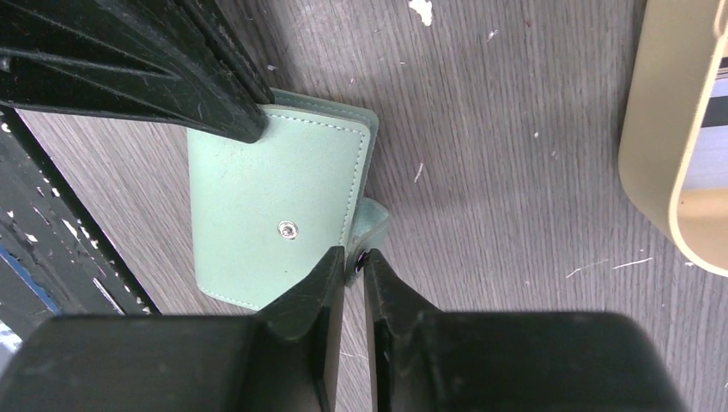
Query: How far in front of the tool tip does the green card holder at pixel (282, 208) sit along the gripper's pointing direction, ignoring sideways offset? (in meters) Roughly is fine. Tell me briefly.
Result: Close to 0.02 m.
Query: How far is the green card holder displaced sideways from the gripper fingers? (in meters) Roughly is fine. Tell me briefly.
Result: It comes to 0.03 m to the left.
